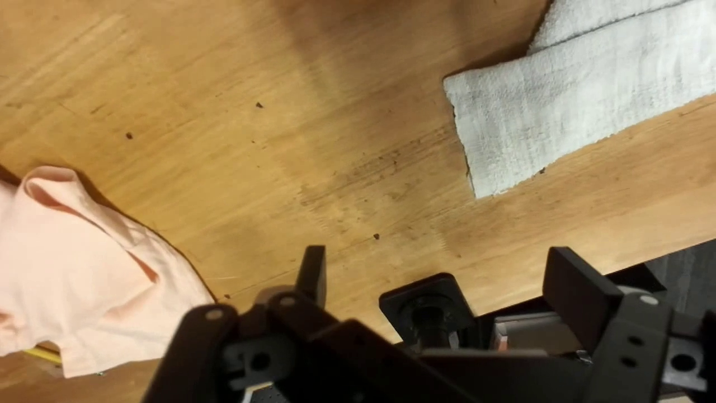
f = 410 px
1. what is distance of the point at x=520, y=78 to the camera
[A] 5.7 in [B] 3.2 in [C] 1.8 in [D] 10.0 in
[D]
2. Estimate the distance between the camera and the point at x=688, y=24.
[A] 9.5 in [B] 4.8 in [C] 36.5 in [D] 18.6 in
[A]
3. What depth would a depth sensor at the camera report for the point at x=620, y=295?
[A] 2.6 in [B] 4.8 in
[B]
